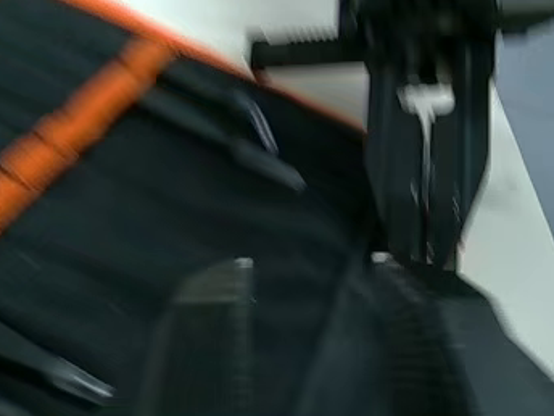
more distant of the surface at 475,33 / the surface at 26,270: The surface at 475,33.
the surface at 113,7 range from camera: 9.3 inches.
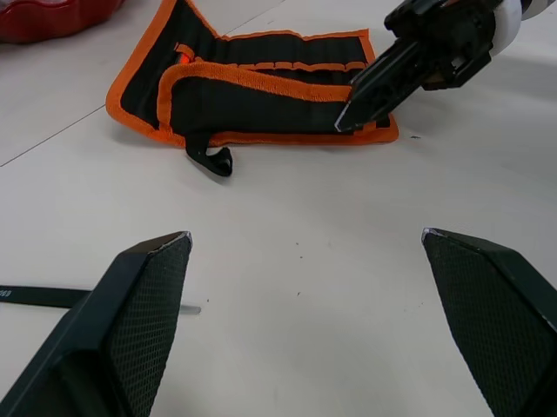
more distant of the surface at 238,125 / the surface at 36,319: The surface at 238,125.
the surface at 170,84 range from camera: 9.2 inches.
